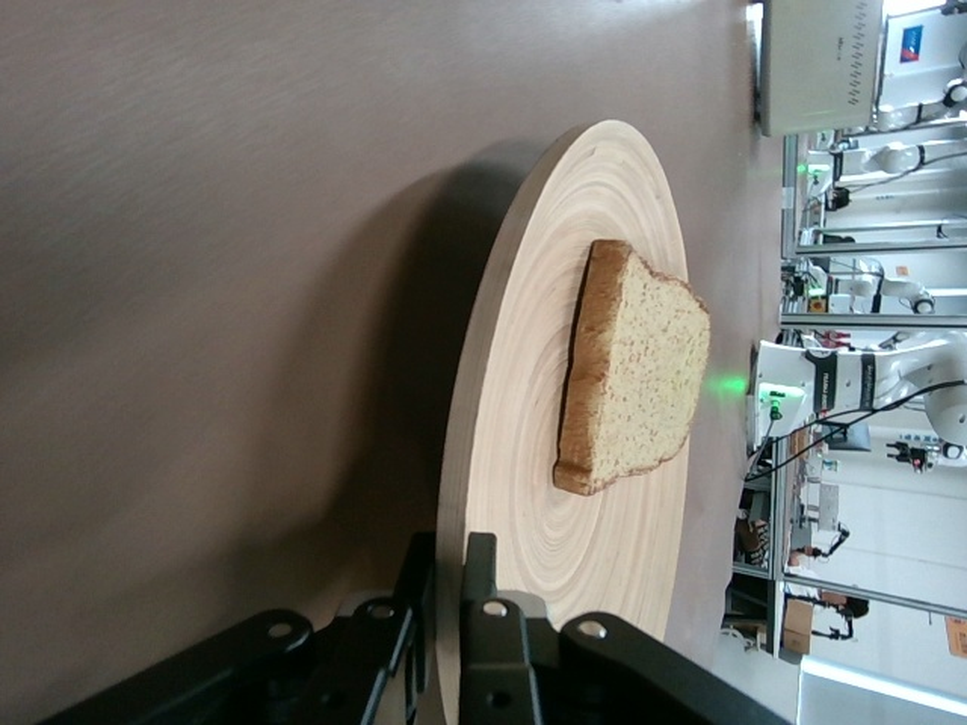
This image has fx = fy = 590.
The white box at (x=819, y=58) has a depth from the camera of 0.92 m.
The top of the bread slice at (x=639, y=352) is 0.06 m above the work surface.
